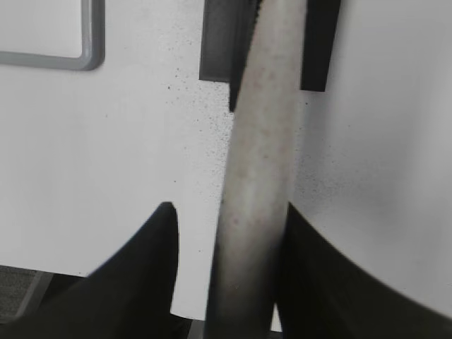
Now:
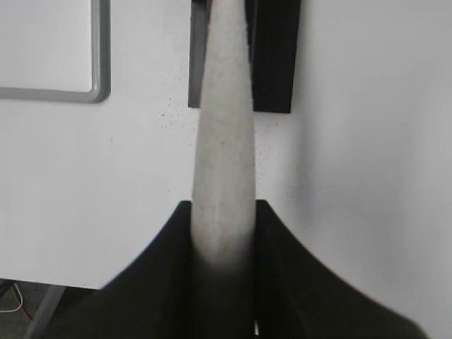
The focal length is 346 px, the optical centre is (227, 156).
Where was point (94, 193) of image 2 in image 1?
[89, 177]
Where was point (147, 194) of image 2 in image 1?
[150, 179]
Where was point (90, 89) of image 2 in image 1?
[80, 54]
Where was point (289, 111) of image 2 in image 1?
[323, 90]
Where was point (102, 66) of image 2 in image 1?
[95, 26]
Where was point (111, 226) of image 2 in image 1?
[109, 213]
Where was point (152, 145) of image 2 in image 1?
[156, 123]
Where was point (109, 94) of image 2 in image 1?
[103, 60]
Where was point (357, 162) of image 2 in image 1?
[398, 151]
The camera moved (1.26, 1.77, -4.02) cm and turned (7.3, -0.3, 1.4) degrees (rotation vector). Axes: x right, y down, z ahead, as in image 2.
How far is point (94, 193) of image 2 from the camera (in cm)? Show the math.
In image 1: (89, 177)
Lens distortion: small
Corrected for the turn = (89, 177) rotated by (-7.3, 0.3, -1.4) degrees = (90, 225)
Shift in y = 225 - 193 = 32 px
Pixels from centre = 225 - 156 = 69 px
Depth = (focal length * move down - pixels from centre * move ahead) / shift = (346 * 1.77 - 69 * (-4.02)) / 32 = (612.42 - (-277.38)) / 32 = 889.8 / 32 = 27.8 cm
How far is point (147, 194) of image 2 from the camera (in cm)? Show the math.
In image 1: (150, 179)
Lens distortion: small
Corrected for the turn = (150, 179) rotated by (-7.3, 0.3, -1.4) degrees = (152, 226)
Shift in y = 226 - 194 = 32 px
Pixels from centre = 226 - 156 = 70 px
Depth = (focal length * move down - pixels from centre * move ahead) / shift = (346 * 1.77 - 70 * (-4.02)) / 32 = (612.42 - (-281.4)) / 32 = 893.82 / 32 = 27.9 cm
